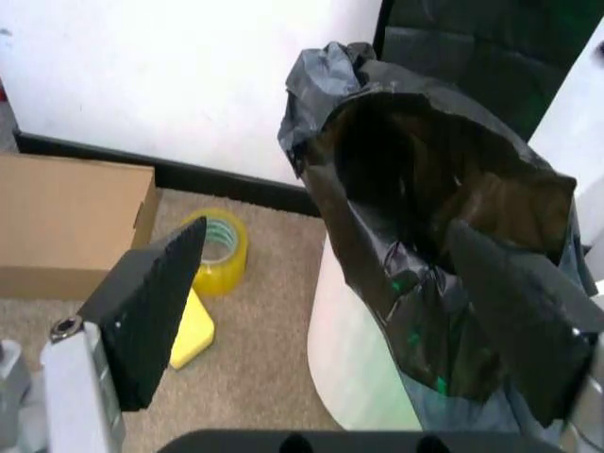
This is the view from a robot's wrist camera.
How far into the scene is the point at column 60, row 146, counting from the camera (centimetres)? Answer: 58.2 cm
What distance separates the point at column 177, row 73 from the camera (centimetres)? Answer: 51.7 cm
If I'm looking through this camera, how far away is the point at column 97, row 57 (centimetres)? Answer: 49.8 cm
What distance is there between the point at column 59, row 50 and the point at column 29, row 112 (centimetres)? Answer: 13.4 cm
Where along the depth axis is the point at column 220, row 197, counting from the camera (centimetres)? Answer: 64.5 cm
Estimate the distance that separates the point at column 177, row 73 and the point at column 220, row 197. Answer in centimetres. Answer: 20.1 cm
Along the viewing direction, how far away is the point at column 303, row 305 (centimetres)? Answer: 54.0 cm
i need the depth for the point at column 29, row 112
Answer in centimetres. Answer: 55.2 cm
